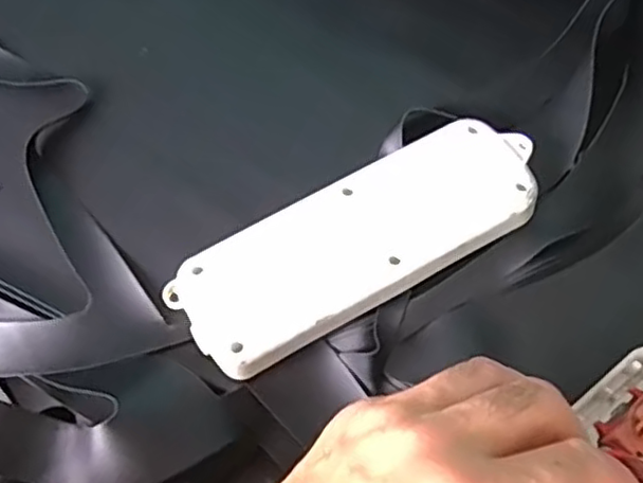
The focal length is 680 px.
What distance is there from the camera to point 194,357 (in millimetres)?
285

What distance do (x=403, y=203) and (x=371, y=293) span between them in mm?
44

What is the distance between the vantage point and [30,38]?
0.37m

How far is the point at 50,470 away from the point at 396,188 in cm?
17.8

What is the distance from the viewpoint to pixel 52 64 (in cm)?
36.4

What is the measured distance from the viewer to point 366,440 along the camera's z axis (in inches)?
7.76

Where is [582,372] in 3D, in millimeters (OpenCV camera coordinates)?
(107, 54, 276)

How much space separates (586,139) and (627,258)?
0.190ft

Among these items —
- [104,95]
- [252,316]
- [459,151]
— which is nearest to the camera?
[252,316]

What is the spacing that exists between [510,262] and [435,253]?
0.04 m

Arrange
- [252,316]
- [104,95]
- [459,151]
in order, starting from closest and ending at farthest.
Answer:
[252,316] < [459,151] < [104,95]

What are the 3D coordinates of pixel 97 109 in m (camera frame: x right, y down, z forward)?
(-0.112, -0.066, 0.349)

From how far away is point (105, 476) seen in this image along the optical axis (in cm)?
25.3

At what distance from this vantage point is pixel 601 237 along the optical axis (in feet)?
0.98

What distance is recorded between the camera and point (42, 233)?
1.037ft

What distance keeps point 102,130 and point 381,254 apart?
161 mm

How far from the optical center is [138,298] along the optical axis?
305 millimetres

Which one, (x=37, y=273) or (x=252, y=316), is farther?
(x=37, y=273)

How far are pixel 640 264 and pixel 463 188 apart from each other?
0.09 metres

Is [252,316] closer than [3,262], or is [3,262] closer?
[252,316]

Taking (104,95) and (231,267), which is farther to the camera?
(104,95)

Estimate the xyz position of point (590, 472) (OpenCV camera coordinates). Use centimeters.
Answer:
(7.2, 6.2, 18.1)

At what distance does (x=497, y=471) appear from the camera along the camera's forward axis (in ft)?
0.58
